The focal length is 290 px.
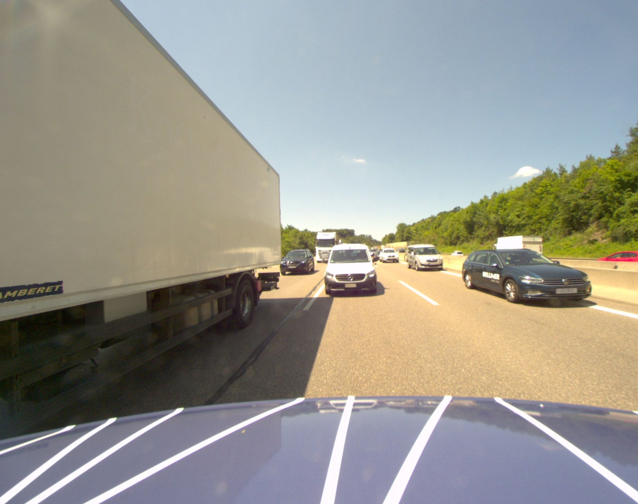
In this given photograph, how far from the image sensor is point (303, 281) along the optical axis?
1569cm

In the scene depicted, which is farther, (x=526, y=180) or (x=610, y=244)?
(x=526, y=180)

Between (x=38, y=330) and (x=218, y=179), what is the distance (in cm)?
325

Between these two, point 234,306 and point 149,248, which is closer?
point 149,248

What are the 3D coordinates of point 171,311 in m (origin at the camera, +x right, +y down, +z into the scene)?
(-1.91, 0.79, 4.03)

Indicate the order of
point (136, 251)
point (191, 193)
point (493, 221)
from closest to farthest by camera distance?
point (136, 251)
point (191, 193)
point (493, 221)

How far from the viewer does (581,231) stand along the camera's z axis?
4128 centimetres

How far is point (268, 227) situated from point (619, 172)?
49.7 meters

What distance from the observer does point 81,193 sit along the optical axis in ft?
8.34

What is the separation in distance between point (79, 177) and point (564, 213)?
59.4m

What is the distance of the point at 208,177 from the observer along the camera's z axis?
15.1ft

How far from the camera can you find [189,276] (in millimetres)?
4016

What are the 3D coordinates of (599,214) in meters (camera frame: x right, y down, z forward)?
(43.06, -5.78, 39.14)

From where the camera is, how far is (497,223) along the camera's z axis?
216 feet

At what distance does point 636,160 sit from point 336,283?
52008 mm

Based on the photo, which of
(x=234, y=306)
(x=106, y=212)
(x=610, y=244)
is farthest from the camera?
(x=610, y=244)

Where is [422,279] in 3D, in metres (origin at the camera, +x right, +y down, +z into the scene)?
(5.43, 1.44, 14.27)

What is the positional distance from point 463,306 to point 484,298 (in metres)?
1.48

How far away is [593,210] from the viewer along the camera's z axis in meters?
38.2

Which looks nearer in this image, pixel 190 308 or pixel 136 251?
pixel 136 251

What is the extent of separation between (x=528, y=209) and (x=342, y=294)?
61.9m

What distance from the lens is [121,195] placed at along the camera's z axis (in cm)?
296

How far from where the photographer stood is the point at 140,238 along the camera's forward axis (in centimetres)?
316
